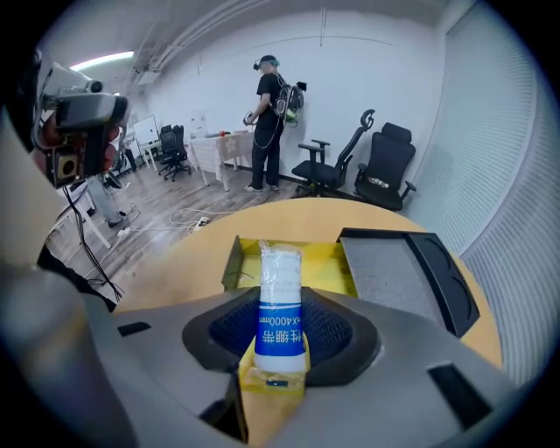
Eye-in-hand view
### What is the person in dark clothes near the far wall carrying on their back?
It is a backpack.

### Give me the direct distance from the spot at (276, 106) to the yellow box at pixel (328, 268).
5.4 ft

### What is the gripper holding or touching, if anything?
A white and blue wrapped roll

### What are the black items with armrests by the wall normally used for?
Sitting on

